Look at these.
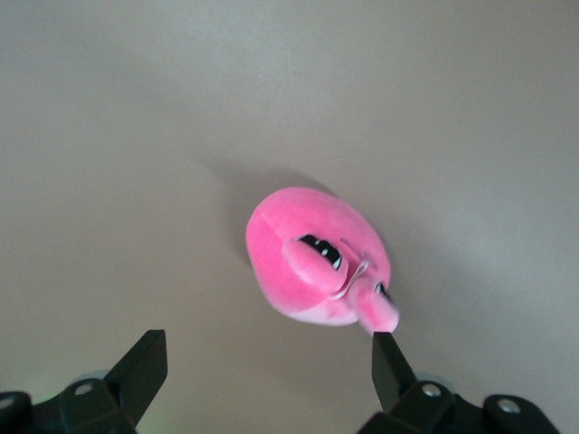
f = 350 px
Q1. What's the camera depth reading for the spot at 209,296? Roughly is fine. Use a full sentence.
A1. Measured from the camera, the spot at 209,296 is 53 cm away.

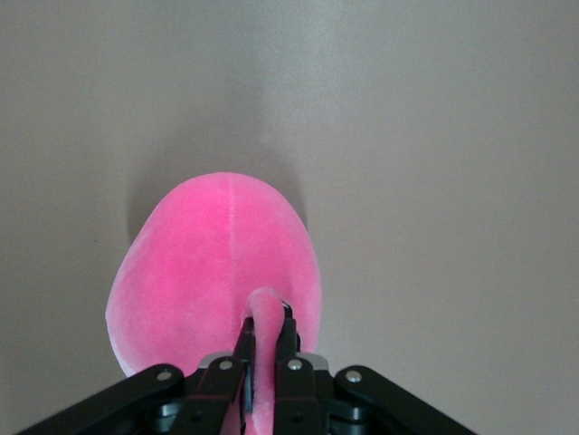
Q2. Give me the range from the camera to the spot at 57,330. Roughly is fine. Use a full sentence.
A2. From where the picture was taken, the spot at 57,330 is about 32 cm away.

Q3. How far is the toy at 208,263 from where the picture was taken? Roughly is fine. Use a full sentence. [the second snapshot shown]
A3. The camera is separated from the toy at 208,263 by 18 cm.

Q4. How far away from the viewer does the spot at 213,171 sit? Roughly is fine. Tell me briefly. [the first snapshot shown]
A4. The depth of the spot at 213,171 is 49 cm.

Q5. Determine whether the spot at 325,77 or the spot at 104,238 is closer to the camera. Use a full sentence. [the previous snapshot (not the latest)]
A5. For the spot at 325,77 versus the spot at 104,238, closer to the camera is the spot at 325,77.

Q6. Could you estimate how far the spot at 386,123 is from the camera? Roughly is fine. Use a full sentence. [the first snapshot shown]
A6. Relative to the camera, the spot at 386,123 sits at a depth of 46 cm.

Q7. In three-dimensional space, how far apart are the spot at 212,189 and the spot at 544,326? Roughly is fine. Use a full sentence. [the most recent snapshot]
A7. distance from the spot at 212,189 to the spot at 544,326 is roughly 37 cm

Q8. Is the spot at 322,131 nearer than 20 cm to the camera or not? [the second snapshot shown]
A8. no

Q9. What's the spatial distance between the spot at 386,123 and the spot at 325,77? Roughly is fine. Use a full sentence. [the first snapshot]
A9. The spot at 386,123 and the spot at 325,77 sit about 10 cm from each other.

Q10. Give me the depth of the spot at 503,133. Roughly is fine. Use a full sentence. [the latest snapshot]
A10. Relative to the camera, the spot at 503,133 sits at a depth of 31 cm.

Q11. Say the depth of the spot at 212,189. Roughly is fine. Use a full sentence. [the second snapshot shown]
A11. Judging by eye, the spot at 212,189 is 20 cm from the camera.

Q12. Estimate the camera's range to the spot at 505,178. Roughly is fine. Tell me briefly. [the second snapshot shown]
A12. The spot at 505,178 is at a depth of 32 cm.

